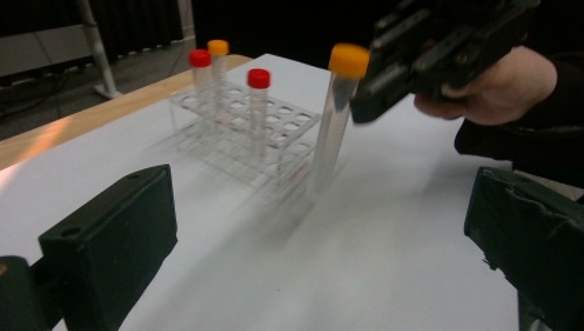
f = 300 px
What's the depth of the orange cap at (349, 55) in this frame (mm)?
160 millimeters.
Width across the orange cap at (349, 55), please. Use mm.
roughly 20 millimeters
